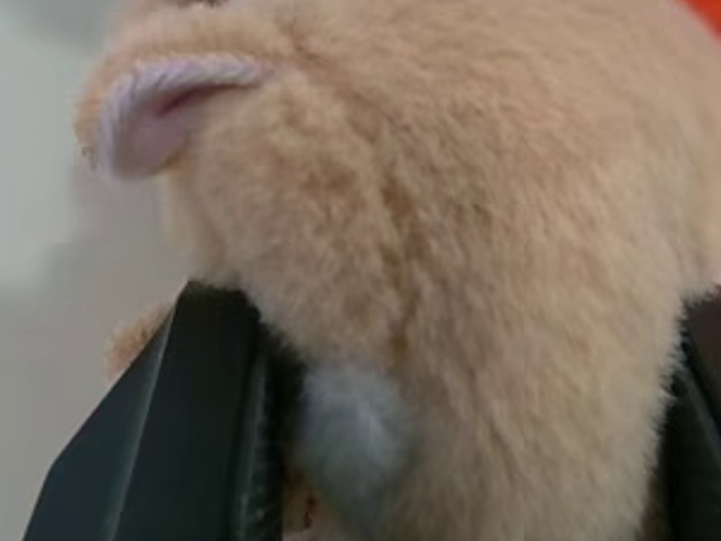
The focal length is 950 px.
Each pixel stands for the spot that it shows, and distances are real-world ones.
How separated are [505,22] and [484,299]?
0.022 metres

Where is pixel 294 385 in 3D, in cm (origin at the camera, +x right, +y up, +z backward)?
(-0.5, -0.9, -7.4)

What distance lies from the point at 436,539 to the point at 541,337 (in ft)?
0.058

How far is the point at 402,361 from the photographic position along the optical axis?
6.9 centimetres

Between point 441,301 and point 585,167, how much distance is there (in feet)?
0.047

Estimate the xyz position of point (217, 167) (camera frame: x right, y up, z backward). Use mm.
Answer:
(-11, 8, -75)

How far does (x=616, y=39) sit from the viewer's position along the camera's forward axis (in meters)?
0.075

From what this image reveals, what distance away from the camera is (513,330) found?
6.6 cm

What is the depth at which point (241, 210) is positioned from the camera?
0.241 ft

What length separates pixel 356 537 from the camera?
0.249 ft

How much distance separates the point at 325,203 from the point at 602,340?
22 mm

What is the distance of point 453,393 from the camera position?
68 millimetres

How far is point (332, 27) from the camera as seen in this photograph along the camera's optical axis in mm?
74

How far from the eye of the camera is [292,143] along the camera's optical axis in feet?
0.231

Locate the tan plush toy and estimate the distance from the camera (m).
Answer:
(441, 253), 0.067 m
